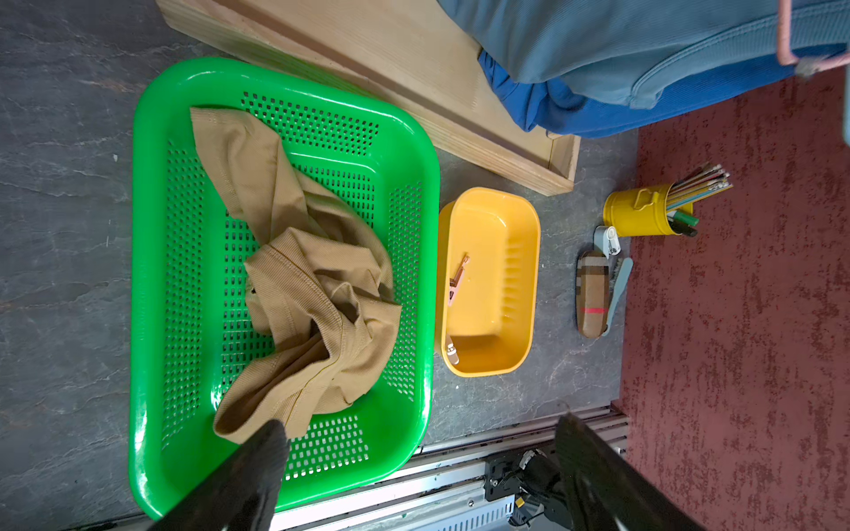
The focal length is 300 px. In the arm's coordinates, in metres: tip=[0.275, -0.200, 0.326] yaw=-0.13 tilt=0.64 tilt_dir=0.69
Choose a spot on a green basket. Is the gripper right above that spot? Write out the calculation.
Green basket: at (352, 140)
Where the gripper would land: (323, 320)
Offset right in the image: about 0.047 m
Offset up in the image: about 0.182 m
Image right, in the arm's axes = (cos(yaw), sin(yaw)) = (cos(-0.13), sin(-0.13)) = (0.992, -0.130)
Image up, in the arm's axes = (-sin(yaw), cos(yaw)) = (0.130, 0.992)
Move = offset right * image right + offset up * image up = 0.047 * (0.992, -0.130) + 0.182 * (0.130, 0.992) = (0.070, 0.174) m
Target = tip + move = (0.275, -0.200) + (0.070, 0.174) = (0.345, -0.026) m
Length of the move = sqrt(0.070^2 + 0.174^2) = 0.188 m
Lined up (within 0.02 m)? 0.188 >= 0.02, so no
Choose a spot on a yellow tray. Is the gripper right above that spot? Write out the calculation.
Yellow tray: at (488, 224)
Where the gripper would land: (323, 320)
Offset right in the image: about 0.281 m
Offset up in the image: about 0.104 m
Image right, in the arm's axes = (cos(yaw), sin(yaw)) = (cos(-0.13), sin(-0.13)) = (0.992, -0.130)
Image up, in the arm's axes = (-sin(yaw), cos(yaw)) = (0.130, 0.992)
Move = offset right * image right + offset up * image up = 0.281 * (0.992, -0.130) + 0.104 * (0.130, 0.992) = (0.292, 0.067) m
Target = tip + move = (0.275, -0.200) + (0.292, 0.067) = (0.567, -0.133) m
Length of the move = sqrt(0.292^2 + 0.067^2) = 0.300 m
Lined up (within 0.02 m)? 0.300 >= 0.02, so no
